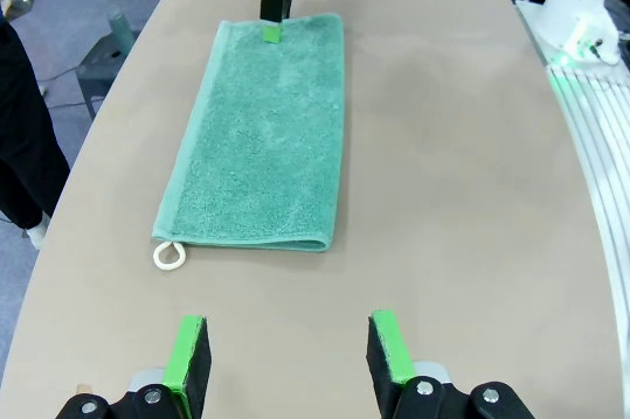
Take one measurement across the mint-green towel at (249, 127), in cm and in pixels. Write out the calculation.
True size ≈ 17.4 cm
Endpoints: (189, 122), (341, 136)
Size in the image = √((341 - 189)² + (136 - 122)²) = 153 px
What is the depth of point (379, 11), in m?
0.57
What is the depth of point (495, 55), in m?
0.51
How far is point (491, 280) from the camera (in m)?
0.35
